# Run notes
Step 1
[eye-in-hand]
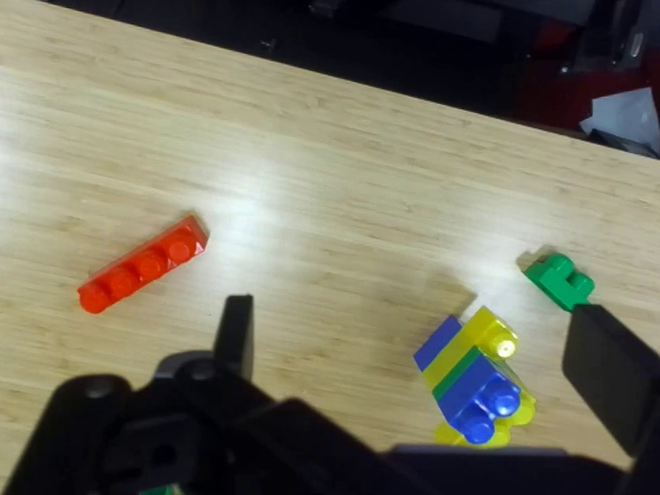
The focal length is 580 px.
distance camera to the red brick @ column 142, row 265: 54cm
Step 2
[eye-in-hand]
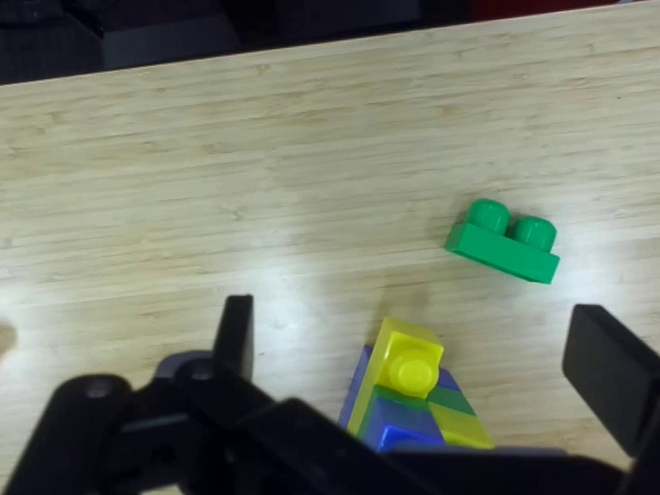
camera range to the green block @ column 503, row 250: 38cm
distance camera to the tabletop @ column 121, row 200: 40cm
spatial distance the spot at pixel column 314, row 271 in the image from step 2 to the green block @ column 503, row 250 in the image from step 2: 13cm
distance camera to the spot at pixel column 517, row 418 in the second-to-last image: 52cm
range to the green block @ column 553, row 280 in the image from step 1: 60cm
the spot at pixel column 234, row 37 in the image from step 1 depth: 139cm
